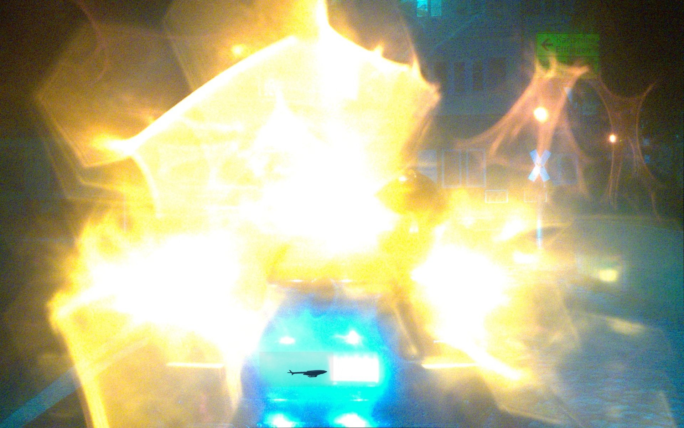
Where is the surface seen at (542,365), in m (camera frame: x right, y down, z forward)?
(1.56, 1.19, 9.42)

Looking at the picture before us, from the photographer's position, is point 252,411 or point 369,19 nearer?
point 252,411

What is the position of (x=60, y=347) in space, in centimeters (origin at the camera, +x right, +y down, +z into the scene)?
(-265, 130, 1158)

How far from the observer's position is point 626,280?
1489 cm

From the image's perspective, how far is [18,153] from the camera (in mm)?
52073

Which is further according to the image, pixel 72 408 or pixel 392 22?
pixel 392 22

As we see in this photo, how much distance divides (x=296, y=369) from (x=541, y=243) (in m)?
22.2

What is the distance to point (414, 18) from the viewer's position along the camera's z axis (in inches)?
1973

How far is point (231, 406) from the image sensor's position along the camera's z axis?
5.67 m

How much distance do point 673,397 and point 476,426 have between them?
2713 millimetres

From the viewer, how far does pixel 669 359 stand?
31.4ft

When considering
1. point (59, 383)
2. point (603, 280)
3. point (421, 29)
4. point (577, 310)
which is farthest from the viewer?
point (421, 29)

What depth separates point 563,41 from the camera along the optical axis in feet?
89.9

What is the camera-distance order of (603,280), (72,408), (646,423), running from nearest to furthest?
1. (646,423)
2. (72,408)
3. (603,280)

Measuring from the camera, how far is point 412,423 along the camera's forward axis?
18.5 feet

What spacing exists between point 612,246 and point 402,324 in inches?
412

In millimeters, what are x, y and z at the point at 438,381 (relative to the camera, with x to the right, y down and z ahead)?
(462, 800, 5712)

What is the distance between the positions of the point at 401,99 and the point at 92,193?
44.5ft

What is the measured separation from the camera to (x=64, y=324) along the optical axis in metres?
13.5

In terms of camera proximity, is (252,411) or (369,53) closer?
(252,411)

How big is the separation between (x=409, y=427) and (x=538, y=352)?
4.57m

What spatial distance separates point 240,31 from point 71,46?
22611 millimetres

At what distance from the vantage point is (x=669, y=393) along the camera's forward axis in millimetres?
8071
